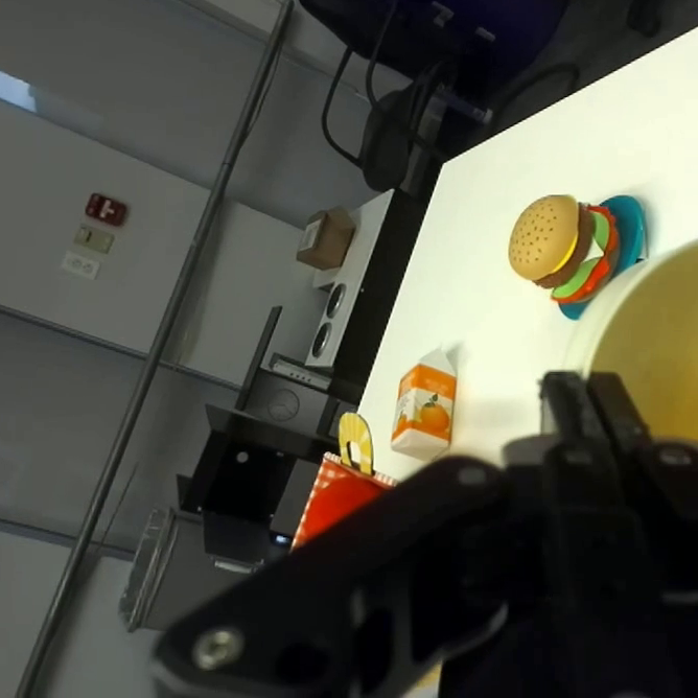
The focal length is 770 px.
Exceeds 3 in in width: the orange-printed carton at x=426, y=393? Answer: no
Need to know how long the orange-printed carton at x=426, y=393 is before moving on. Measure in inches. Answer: roughly 4.0 in
